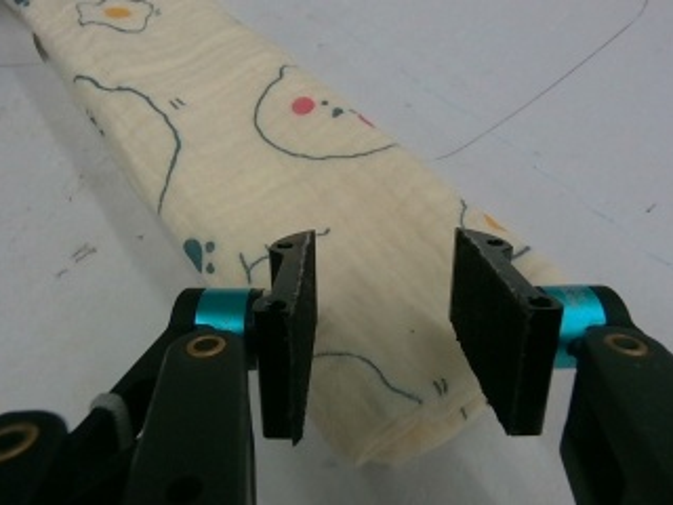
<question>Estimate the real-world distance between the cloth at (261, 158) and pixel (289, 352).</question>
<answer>8 centimetres</answer>
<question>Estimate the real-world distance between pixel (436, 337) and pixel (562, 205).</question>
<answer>8 centimetres</answer>
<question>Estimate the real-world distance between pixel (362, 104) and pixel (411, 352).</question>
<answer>11 centimetres</answer>
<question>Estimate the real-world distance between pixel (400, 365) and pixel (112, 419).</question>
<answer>6 centimetres</answer>
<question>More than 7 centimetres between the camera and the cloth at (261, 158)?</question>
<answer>Yes</answer>
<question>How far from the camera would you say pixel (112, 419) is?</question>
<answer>6 centimetres</answer>
